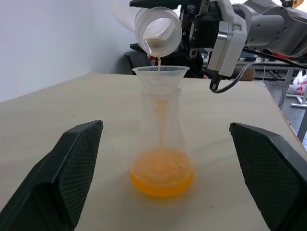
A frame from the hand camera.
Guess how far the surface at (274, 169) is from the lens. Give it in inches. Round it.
3 in
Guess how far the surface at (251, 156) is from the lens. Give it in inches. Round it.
3 in
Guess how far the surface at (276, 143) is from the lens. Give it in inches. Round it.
3 in
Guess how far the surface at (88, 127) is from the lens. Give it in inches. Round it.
3 in
